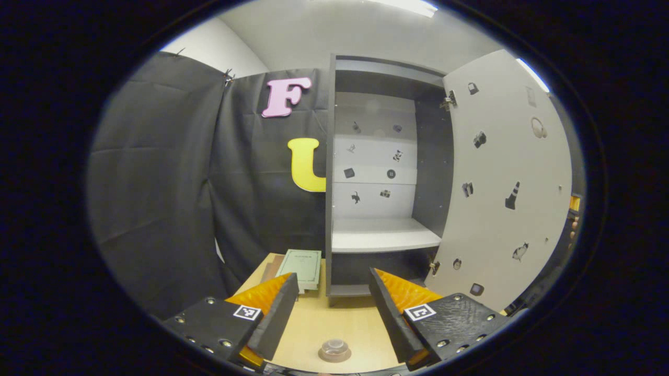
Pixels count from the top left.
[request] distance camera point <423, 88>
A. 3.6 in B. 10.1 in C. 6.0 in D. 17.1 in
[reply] D.
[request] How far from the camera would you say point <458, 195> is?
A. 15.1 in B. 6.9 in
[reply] A.
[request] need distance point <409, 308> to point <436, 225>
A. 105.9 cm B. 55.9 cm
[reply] B.
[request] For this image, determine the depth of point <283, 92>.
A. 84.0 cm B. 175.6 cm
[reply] A.
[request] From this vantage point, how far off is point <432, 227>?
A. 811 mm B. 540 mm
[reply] B.
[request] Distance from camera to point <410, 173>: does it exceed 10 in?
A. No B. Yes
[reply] B.
